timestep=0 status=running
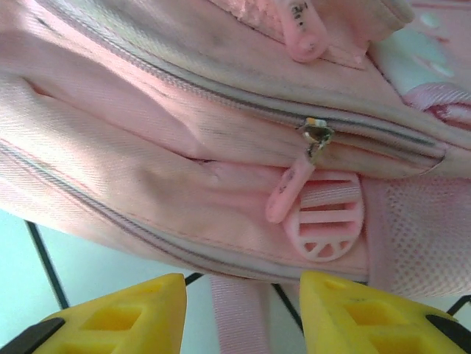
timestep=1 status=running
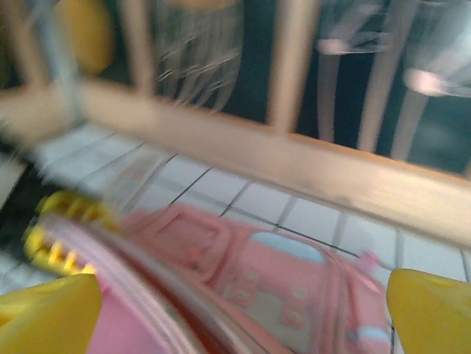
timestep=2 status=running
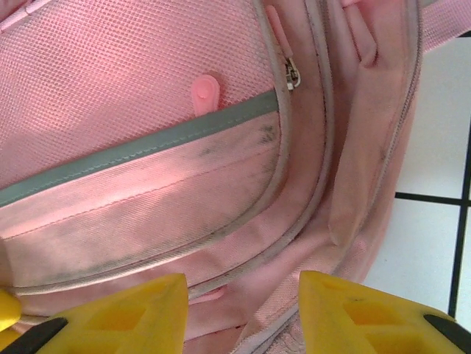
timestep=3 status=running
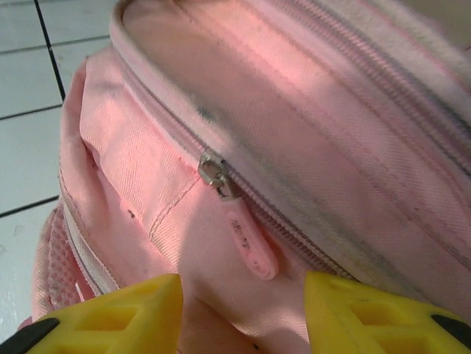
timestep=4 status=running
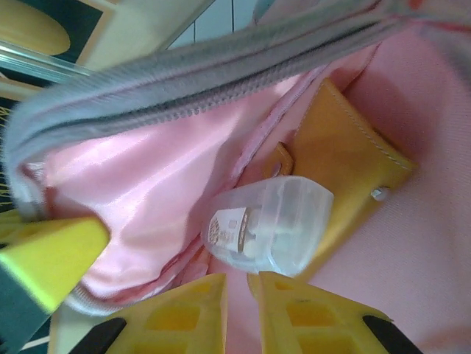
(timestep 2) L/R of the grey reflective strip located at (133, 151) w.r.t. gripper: Left
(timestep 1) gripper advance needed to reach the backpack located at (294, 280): 20.7 cm
